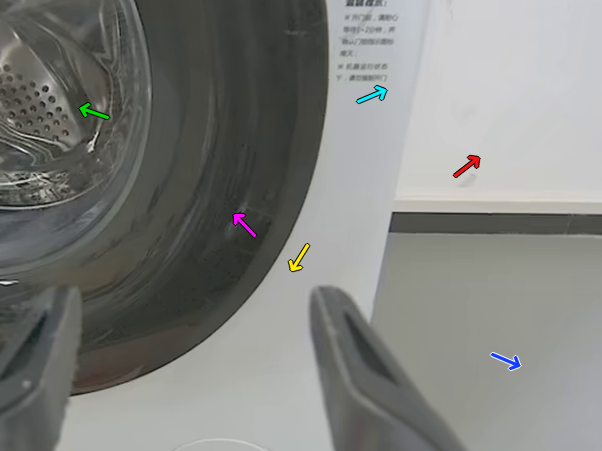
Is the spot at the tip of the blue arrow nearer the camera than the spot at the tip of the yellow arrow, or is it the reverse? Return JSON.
{"result": "spot at the tip of the yellow arrow"}
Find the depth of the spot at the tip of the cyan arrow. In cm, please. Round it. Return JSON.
{"result_cm": 37}
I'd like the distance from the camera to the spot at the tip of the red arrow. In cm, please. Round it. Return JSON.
{"result_cm": 106}
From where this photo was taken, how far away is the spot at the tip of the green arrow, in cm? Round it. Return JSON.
{"result_cm": 41}
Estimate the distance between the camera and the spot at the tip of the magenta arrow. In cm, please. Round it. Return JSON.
{"result_cm": 36}
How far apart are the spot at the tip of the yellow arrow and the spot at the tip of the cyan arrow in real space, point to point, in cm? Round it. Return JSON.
{"result_cm": 14}
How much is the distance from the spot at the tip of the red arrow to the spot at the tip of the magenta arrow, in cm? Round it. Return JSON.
{"result_cm": 78}
